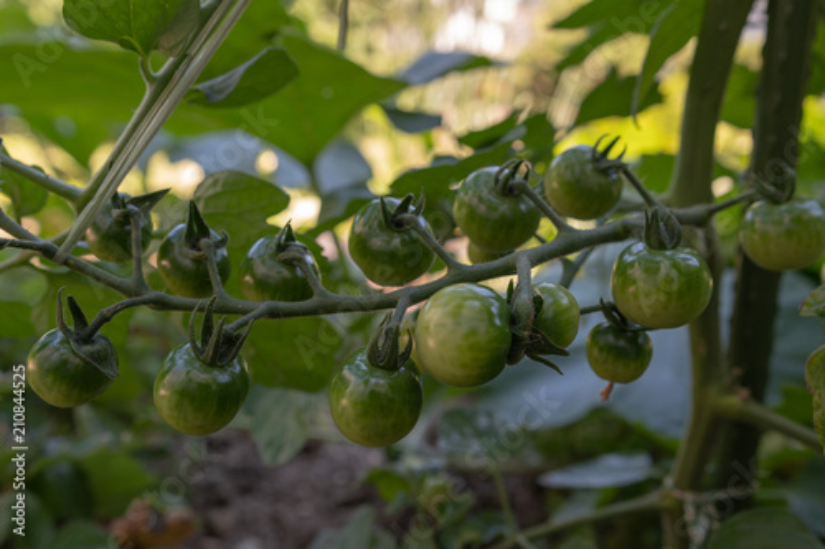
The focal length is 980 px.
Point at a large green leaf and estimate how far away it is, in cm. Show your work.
Pixel: (297, 103)
Edges: (167, 127), (403, 83)
Size in pixels = sqrt((403 - 167)^2 + (127 - 83)^2) = 240 px
True size ≈ 11.0 cm
Depth = focal length * true size / size in pixels = 980 * 11.0 / 240 = 44.9 cm
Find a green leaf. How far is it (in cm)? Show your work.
Pixel: (447, 172)
Edges: (393, 193), (510, 149)
Size in pixels = sqrt((510 - 393)^2 + (193 - 149)^2) = 125 px
True size ≈ 4.2 cm
Depth = focal length * true size / size in pixels = 980 * 4.2 / 125 = 32.9 cm
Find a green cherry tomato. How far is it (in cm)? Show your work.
Pixel: (464, 335)
Edges: (451, 384), (476, 284)
Size in pixels = sqrt((476 - 451)^2 + (384 - 284)^2) = 103 px
True size ≈ 2.4 cm
Depth = focal length * true size / size in pixels = 980 * 2.4 / 103 = 22.8 cm
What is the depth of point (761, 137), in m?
0.363
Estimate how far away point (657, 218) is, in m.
0.246
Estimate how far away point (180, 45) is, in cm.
27.0
